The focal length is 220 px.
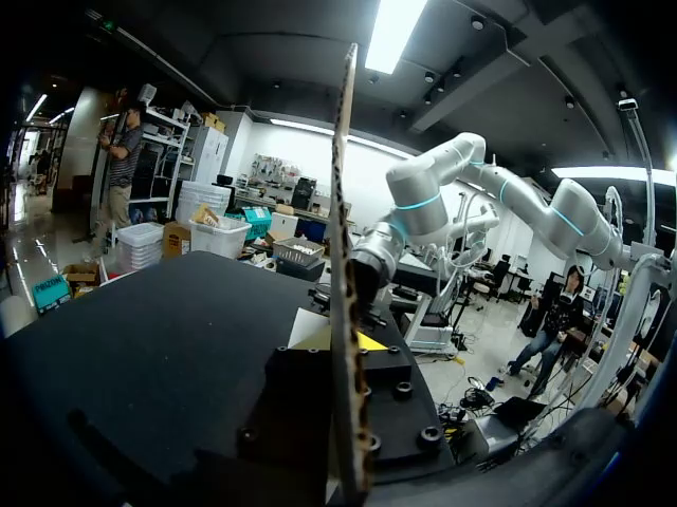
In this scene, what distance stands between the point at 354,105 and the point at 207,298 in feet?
15.911

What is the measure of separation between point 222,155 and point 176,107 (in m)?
1.556

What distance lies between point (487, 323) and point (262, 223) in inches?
139.11

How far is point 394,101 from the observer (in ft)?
11.777

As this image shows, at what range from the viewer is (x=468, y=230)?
1.291 meters

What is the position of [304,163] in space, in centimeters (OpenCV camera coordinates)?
(-81.7, -192.3, 475.4)

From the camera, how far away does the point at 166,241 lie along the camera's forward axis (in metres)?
1.494

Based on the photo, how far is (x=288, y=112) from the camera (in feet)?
13.207

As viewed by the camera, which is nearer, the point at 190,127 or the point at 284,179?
the point at 190,127

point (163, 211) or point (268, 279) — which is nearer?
point (268, 279)

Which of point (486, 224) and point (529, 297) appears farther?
point (529, 297)

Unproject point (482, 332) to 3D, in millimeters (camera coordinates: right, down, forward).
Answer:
(2029, 1200, 2546)

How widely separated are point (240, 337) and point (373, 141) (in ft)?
16.319

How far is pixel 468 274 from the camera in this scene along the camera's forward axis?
194.1 cm

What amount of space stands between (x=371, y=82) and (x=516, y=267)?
585.7cm

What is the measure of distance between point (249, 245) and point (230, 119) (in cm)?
406.5

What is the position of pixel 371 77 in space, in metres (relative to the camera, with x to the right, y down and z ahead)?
(0.510, -2.762, 2.815)

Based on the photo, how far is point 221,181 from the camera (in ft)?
10.765

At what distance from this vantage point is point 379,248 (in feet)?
1.343

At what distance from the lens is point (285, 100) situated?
12.988 ft

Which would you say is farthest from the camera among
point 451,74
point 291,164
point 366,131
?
point 291,164

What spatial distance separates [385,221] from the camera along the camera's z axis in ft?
1.563

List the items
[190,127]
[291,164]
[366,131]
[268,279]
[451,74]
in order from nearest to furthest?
[268,279], [451,74], [190,127], [366,131], [291,164]
